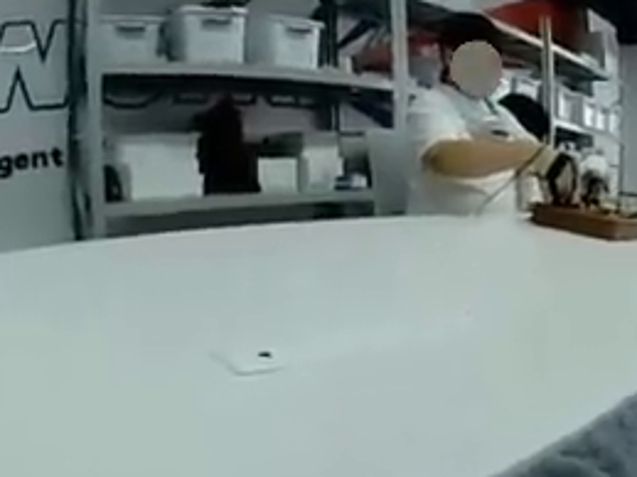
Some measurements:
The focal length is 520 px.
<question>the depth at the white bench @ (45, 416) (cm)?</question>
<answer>25.6 cm.</answer>
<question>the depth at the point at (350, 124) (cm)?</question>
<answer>318.2 cm.</answer>
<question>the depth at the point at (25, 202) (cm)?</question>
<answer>220.3 cm.</answer>
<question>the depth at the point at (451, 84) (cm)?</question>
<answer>158.8 cm.</answer>
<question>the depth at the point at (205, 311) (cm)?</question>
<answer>46.5 cm.</answer>
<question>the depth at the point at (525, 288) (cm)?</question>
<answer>59.8 cm.</answer>
